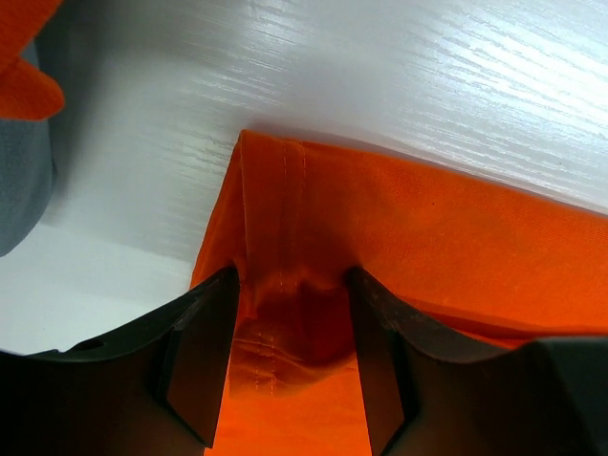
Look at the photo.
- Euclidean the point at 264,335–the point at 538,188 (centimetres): 11.3
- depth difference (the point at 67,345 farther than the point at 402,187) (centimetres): 6.5
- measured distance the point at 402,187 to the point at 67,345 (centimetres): 18.2
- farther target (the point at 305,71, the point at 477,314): point at 477,314
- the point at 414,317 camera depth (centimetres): 9.1
